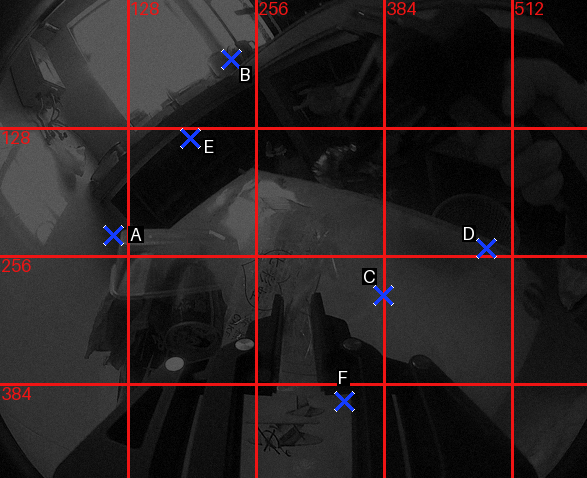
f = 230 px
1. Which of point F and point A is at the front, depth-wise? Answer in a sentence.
Point F is closer.
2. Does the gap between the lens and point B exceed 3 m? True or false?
false
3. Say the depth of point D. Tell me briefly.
About 0.146 m.
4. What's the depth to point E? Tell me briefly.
About 1.037 m.
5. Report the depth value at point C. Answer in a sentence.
Point C sits about 0.176 m away.
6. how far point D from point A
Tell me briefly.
1.191 m or so.
